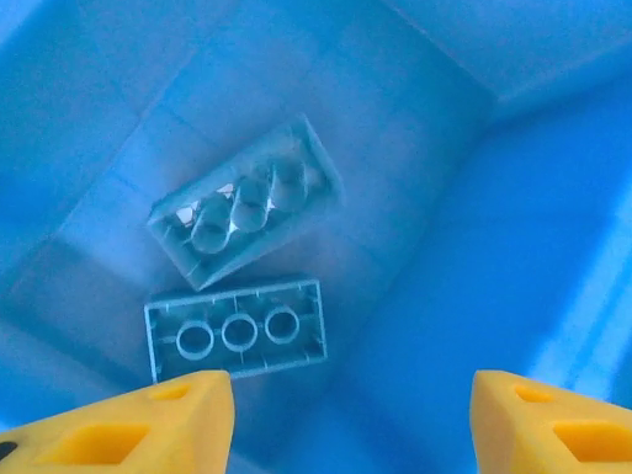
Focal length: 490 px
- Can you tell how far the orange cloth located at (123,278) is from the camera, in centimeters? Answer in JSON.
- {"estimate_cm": null}
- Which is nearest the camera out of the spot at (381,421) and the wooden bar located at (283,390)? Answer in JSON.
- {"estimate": null}
